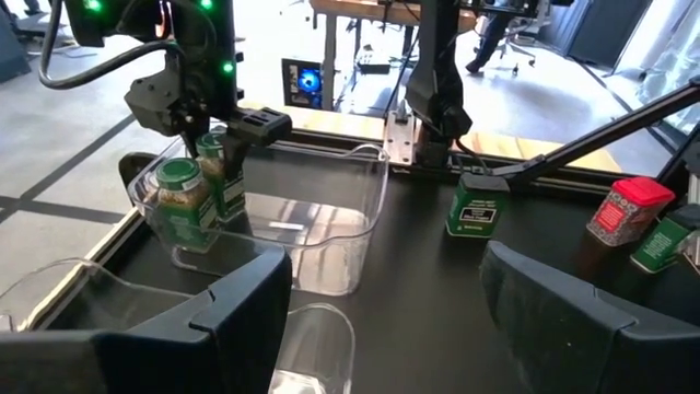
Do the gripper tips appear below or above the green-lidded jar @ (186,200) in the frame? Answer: Below.
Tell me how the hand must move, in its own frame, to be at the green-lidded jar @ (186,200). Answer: 18.5 centimeters left; 7.0 centimeters down; 24.9 centimeters forward.
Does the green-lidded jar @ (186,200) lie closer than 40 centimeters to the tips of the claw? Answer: Yep.
